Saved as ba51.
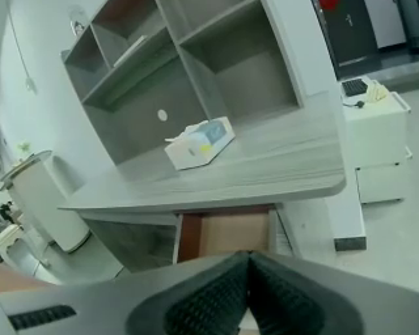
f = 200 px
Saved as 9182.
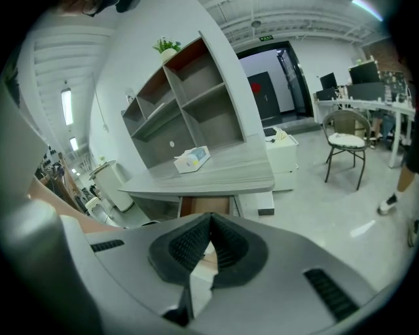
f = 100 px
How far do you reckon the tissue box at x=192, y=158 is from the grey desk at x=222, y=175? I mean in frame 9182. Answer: Looks like 12.1 centimeters.
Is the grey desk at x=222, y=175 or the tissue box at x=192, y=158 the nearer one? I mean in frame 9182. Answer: Looks like the grey desk.
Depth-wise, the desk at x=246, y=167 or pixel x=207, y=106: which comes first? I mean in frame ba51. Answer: The desk at x=246, y=167 is closer to the camera.
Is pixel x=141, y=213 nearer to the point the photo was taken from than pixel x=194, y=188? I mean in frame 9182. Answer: No
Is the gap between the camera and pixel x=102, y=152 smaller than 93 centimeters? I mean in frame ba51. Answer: No
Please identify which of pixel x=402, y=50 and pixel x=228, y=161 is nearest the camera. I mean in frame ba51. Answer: That's pixel x=228, y=161.
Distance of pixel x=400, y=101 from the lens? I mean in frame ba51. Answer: Depth: 55.5 centimeters.
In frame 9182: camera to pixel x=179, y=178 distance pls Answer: The camera is 32.3 centimeters from pixel x=179, y=178.
